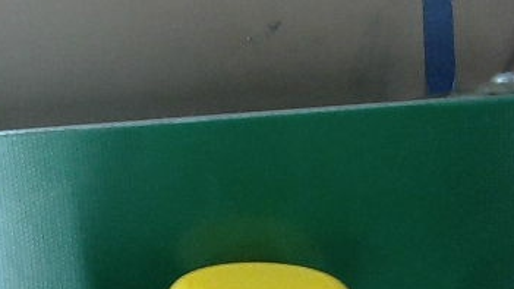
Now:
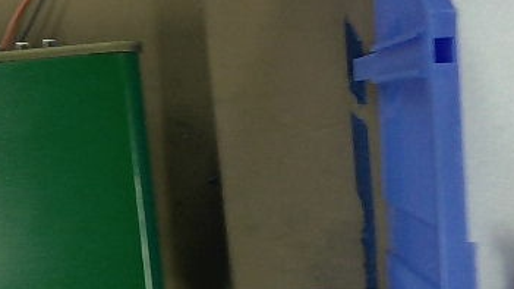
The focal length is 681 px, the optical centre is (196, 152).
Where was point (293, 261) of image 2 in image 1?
out of view
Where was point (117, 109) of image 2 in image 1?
out of view
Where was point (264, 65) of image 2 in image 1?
out of view
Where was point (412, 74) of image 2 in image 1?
out of view
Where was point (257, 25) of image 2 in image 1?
out of view
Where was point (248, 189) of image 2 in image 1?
out of view
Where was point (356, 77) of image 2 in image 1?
out of view
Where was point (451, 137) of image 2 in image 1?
out of view
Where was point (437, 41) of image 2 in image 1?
out of view
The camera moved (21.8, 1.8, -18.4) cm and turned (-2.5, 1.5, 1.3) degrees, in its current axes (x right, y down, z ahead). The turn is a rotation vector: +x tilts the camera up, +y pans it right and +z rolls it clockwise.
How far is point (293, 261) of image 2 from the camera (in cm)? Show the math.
In image 1: out of view, so can't triangulate
Estimated depth ≈ 42.1 cm
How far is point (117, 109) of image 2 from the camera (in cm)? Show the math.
In image 1: out of view, so can't triangulate
Estimated depth ≈ 34.7 cm
